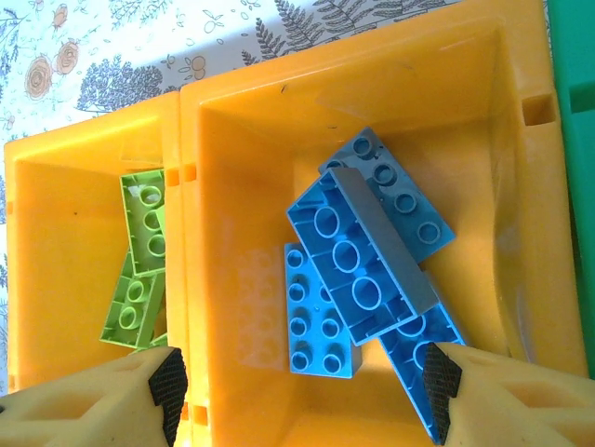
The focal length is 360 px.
Which way should a virtual pan shift the view, left or right, so that the blue lego brick at pixel (424,232) drifts toward the centre?
Right
Would the NumPy slice img[:, img.shape[1] // 2:] include the blue lego brick at pixel (424,232)?
Yes
With 12 o'clock as straight ahead, which is closer to the direction of the orange bin at pixel (451,83) for a viewer at the camera looking where it looks: 9 o'clock or 3 o'clock?
3 o'clock
